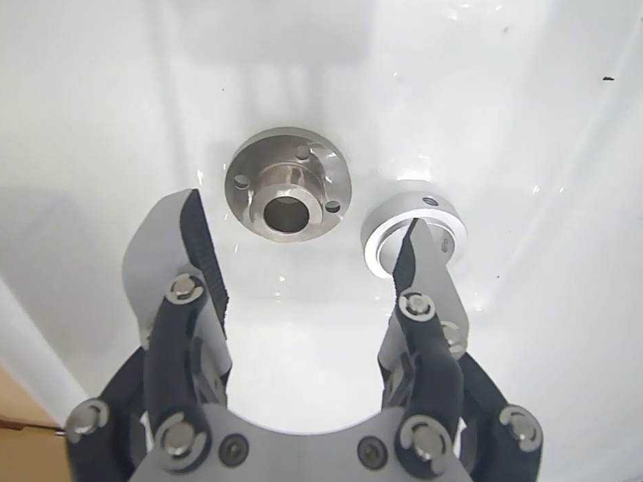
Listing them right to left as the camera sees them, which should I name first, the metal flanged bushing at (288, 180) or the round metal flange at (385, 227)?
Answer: The round metal flange
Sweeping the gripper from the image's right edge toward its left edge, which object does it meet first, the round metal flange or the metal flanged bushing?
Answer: The round metal flange
